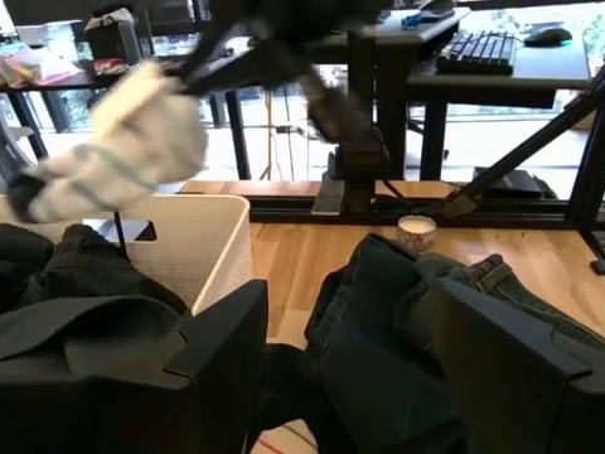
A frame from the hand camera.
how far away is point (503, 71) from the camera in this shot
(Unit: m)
0.878 m
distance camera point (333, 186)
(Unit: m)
0.831 m
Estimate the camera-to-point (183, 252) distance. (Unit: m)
0.418 m
